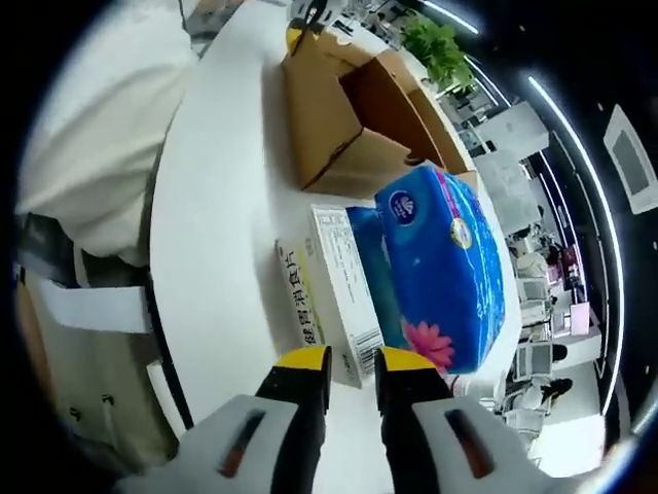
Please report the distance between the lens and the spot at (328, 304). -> 5.0 inches
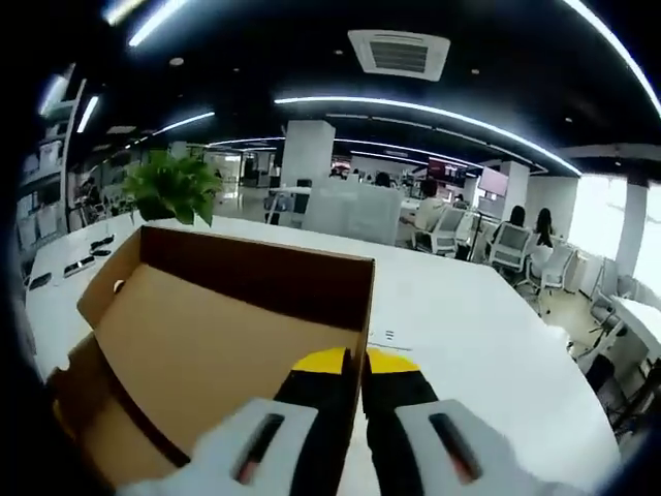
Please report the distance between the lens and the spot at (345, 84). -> 99.8 inches
